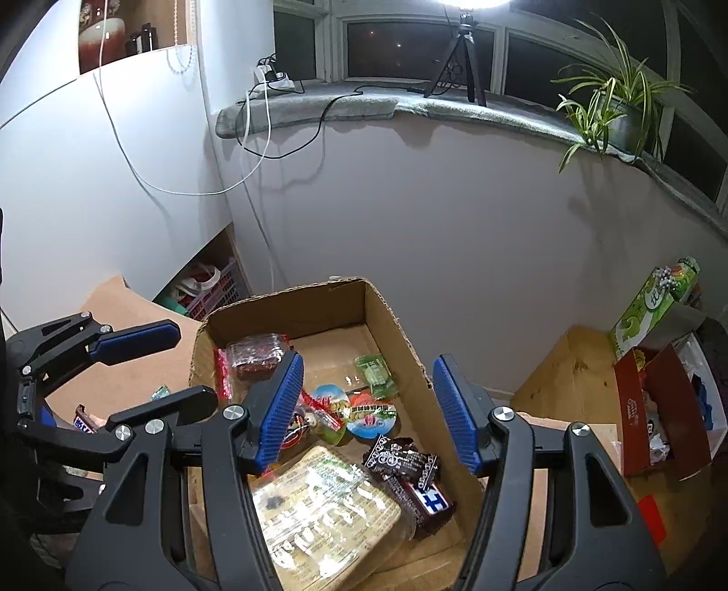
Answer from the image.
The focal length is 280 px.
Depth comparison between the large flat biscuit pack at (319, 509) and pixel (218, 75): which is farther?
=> Pixel (218, 75)
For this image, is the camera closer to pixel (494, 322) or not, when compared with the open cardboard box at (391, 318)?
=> No
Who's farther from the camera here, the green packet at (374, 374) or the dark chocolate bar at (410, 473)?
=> The green packet
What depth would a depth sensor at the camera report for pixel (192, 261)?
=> About 75 cm
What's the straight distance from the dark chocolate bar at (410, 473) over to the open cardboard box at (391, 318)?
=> About 12 cm
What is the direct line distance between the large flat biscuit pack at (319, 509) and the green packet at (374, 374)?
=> About 14 cm
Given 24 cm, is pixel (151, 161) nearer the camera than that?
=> No
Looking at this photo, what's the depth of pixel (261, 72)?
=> About 57 cm
